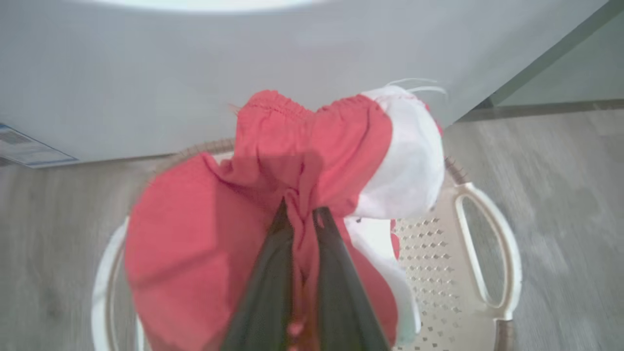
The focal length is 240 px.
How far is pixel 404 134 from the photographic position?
8.6 cm

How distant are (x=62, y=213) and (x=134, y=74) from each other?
0.316 metres

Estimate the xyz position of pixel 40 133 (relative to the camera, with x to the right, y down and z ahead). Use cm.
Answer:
(-28.4, -3.6, 23.9)

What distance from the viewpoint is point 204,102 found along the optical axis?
0.762 feet

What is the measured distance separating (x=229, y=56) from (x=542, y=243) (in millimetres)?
537

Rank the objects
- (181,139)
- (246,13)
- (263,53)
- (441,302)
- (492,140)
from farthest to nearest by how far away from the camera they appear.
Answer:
(492,140)
(181,139)
(441,302)
(263,53)
(246,13)

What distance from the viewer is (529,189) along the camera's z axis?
1.371 feet

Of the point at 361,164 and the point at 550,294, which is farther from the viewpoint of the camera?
the point at 550,294

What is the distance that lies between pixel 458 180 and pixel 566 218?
14.78 inches

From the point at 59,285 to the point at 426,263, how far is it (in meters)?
0.479

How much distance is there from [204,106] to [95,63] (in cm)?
8.8

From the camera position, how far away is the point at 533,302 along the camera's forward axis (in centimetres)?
34.9

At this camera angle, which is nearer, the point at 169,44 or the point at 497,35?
the point at 169,44

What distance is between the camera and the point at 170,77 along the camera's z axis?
19.5cm

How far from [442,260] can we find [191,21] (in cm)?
29.6

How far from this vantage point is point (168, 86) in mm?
203

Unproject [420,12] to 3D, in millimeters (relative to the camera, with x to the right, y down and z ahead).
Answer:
(78, -109, 166)

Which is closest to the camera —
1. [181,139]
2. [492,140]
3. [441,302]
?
[441,302]

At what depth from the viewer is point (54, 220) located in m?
0.340

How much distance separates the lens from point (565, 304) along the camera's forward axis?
352mm

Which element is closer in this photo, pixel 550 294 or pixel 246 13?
pixel 246 13

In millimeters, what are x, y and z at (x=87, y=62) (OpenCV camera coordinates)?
(-160, -76, 166)

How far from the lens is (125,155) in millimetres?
315
